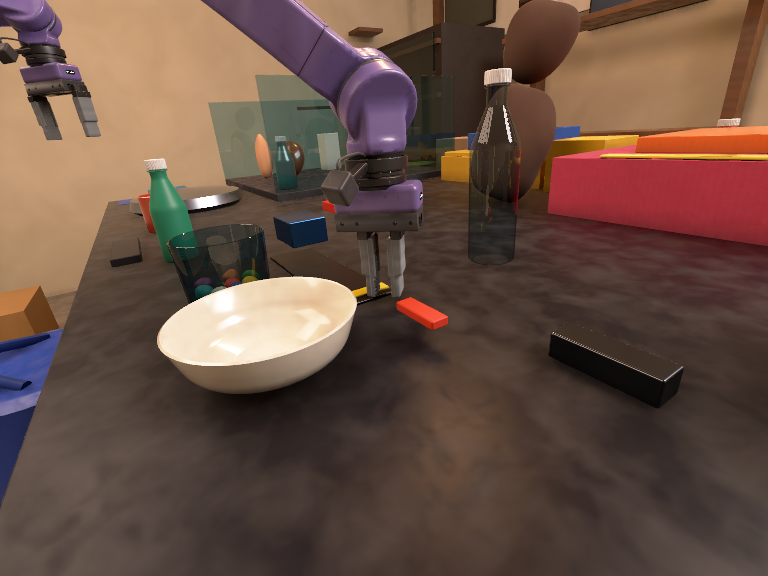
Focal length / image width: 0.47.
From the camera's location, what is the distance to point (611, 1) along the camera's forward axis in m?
2.281

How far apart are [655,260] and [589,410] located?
0.378 m

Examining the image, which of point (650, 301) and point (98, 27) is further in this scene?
point (98, 27)

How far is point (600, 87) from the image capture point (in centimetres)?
249.7

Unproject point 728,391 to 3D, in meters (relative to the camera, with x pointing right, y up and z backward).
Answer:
(0.258, -0.077, -0.283)

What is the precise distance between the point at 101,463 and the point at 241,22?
1.202ft

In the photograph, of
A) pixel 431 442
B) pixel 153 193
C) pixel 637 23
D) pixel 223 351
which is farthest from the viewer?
pixel 637 23

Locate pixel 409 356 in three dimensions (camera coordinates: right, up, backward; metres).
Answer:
(0.024, -0.065, -0.357)

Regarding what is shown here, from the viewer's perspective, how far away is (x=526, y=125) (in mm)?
874

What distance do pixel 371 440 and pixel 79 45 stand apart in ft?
11.563

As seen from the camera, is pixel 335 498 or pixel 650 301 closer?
pixel 335 498

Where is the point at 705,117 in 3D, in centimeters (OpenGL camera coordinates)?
(177.8, 94.3, -209.1)

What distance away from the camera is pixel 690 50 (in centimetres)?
207.1

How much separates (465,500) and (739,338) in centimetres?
31.6

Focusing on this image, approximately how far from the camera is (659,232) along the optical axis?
66.1cm

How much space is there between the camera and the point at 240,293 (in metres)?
0.405

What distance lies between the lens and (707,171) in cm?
59.2

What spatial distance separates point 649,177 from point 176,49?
132.44 inches

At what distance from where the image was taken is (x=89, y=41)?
101.10 inches

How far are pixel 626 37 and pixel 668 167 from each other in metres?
2.353

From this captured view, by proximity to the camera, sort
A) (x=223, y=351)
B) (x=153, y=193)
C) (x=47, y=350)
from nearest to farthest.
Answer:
1. (x=223, y=351)
2. (x=153, y=193)
3. (x=47, y=350)

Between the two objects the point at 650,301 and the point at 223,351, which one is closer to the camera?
the point at 223,351

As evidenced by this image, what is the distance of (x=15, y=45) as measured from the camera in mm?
2393
